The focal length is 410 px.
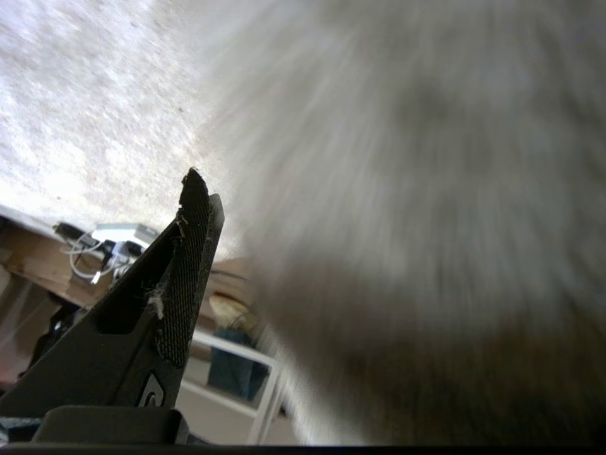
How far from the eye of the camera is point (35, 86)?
45.0 centimetres

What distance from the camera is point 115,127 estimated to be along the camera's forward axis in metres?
0.48

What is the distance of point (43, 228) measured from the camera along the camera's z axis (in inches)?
42.36

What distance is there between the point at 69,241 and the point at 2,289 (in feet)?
0.84

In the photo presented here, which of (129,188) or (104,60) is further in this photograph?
(129,188)

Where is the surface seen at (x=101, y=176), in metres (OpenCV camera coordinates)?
(-0.304, -0.076, 0.654)

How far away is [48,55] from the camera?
0.39 meters

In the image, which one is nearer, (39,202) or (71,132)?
(71,132)

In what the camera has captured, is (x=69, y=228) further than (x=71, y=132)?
Yes

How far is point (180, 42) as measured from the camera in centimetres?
31.0

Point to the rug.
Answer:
(443, 189)

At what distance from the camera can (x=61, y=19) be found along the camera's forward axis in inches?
12.99

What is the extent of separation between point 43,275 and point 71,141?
661 mm

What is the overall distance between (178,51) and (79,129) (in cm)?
25.8

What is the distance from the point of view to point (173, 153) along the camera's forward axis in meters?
0.49

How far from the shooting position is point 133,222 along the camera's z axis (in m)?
0.86

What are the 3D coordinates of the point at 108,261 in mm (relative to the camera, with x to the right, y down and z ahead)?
(-430, 76, 955)

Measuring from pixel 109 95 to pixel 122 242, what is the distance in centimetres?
52.7
